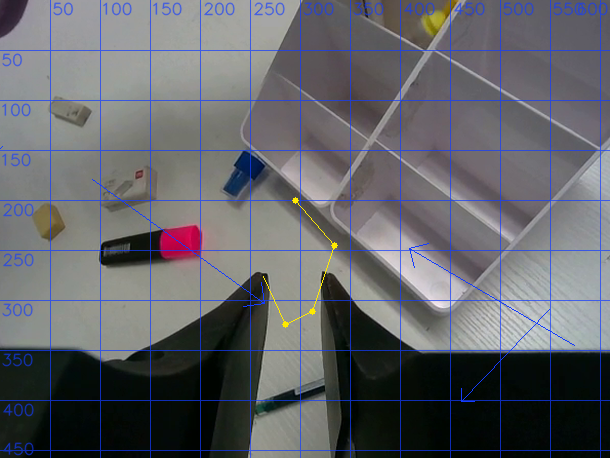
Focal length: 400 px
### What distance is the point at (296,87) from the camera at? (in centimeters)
26.2 cm.

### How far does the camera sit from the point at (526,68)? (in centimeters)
23.0 cm.

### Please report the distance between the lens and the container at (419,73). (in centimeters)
21.5 cm.

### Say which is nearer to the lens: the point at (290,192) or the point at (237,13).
The point at (290,192).

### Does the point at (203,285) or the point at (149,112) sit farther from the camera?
The point at (149,112).

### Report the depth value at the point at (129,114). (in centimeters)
44.1 cm.

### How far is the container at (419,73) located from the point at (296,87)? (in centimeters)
8.2 cm.

